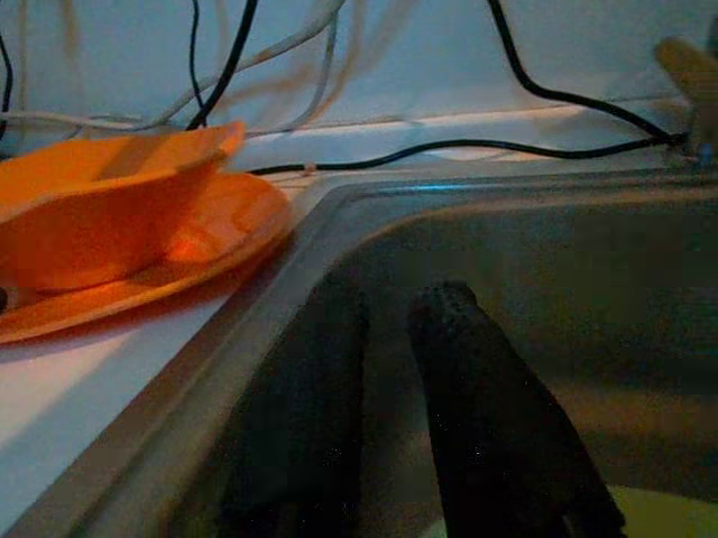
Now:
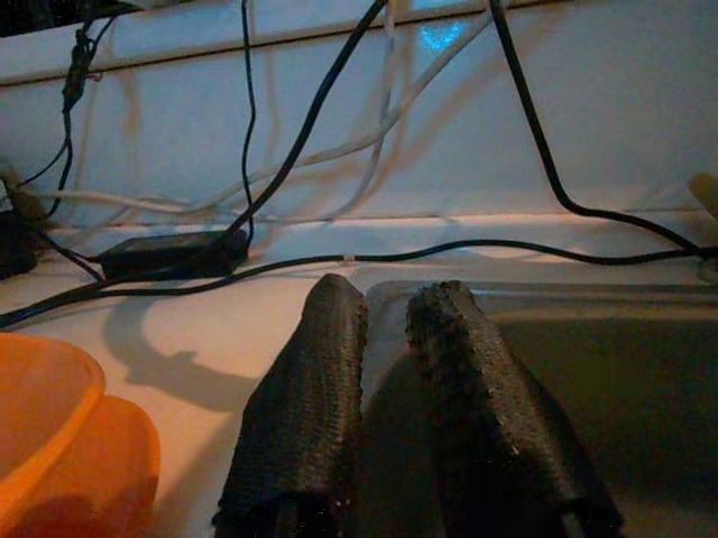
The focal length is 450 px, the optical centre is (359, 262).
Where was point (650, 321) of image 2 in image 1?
[613, 204]
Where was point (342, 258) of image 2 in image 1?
[303, 167]
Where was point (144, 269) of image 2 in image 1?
hidden
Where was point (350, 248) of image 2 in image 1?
[311, 157]
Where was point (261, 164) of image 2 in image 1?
[213, 68]
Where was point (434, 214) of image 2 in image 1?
[397, 118]
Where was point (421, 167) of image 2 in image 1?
[381, 65]
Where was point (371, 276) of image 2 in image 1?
[334, 182]
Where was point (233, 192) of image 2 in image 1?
[185, 102]
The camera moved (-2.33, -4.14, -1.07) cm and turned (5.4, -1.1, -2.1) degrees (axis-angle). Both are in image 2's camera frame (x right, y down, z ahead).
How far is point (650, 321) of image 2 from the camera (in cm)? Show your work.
In image 1: (613, 204)
Lens distortion: small
With the camera's turn undone = (613, 204) rotated by (-5.4, 1.1, 2.1) degrees = (624, 256)
Shift in y = 256 − 321 = -65 px
Pixels from centre = 256 − 262 = -6 px
Depth = (focal length × move down − pixels from centre × move ahead) ÷ shift = (450 × (-4.14) − (-6) × (-1.07)) ÷ (-65) = (-1863 − 6.42) ÷ (-65) = -1869.42 ÷ (-65) = 28.8 cm
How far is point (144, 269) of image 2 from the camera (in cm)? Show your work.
In image 1: hidden, so can't triangulate
Estimated depth ≈ 41.6 cm
